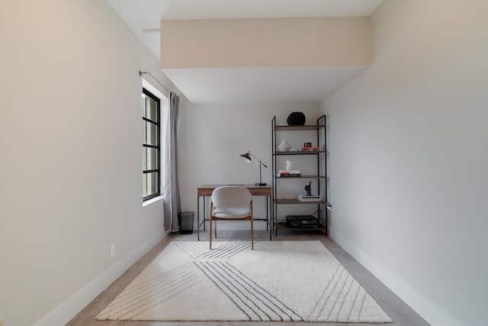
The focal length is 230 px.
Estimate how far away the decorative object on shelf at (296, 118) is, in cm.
350.0
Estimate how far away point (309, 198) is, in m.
3.44
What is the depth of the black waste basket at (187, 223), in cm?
352.9
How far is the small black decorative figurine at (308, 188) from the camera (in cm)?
354.7
